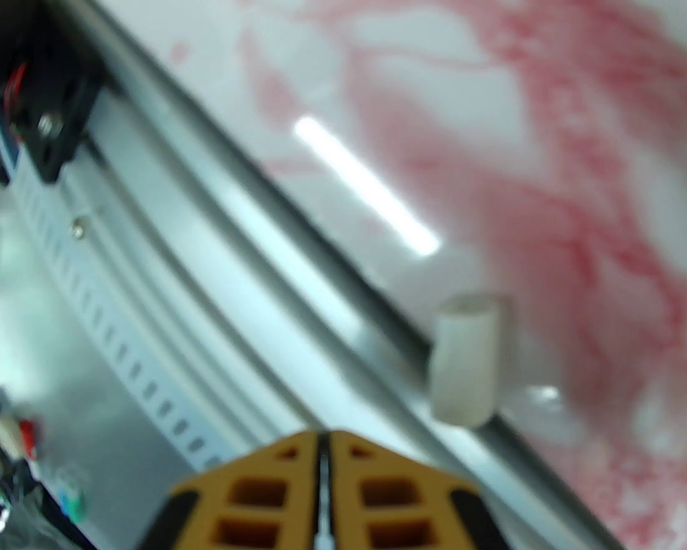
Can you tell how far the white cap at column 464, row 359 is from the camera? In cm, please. 9.3 centimeters
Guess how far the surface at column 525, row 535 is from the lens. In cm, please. 11.7 centimeters
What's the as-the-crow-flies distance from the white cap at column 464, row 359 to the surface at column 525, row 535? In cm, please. 9.0 centimeters
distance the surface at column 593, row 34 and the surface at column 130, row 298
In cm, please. 18.4 centimeters
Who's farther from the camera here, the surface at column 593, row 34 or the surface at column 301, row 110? the surface at column 301, row 110
